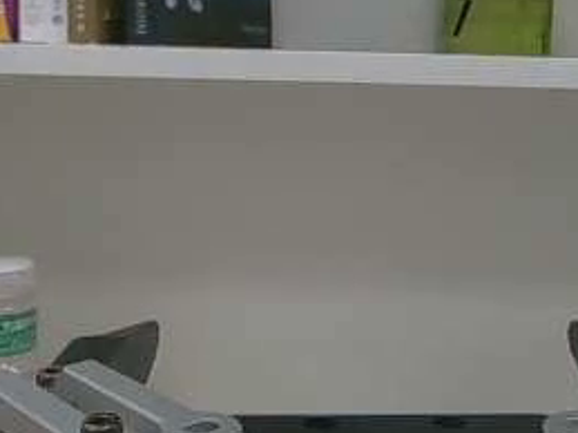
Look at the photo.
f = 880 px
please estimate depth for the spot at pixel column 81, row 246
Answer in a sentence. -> From the lens, the spot at pixel column 81, row 246 is about 78.2 centimetres away.
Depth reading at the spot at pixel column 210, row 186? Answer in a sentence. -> From the lens, the spot at pixel column 210, row 186 is about 76.9 centimetres away.
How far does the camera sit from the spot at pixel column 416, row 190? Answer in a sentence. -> The picture puts the spot at pixel column 416, row 190 at a depth of 76.6 centimetres.
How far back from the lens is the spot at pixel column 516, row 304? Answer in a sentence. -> The estimated depth of the spot at pixel column 516, row 304 from the camera is 78.4 centimetres.
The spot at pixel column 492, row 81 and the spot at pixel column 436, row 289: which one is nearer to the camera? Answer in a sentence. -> Of the two, the spot at pixel column 492, row 81 and the spot at pixel column 436, row 289, the one nearest the camera is the spot at pixel column 492, row 81.
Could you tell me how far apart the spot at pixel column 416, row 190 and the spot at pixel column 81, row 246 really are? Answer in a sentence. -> As the crow flies, the spot at pixel column 416, row 190 to the spot at pixel column 81, row 246 is 29.7 centimetres.
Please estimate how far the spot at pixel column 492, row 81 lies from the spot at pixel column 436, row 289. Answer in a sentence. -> The Euclidean distance from the spot at pixel column 492, row 81 to the spot at pixel column 436, row 289 measures 31.3 centimetres.
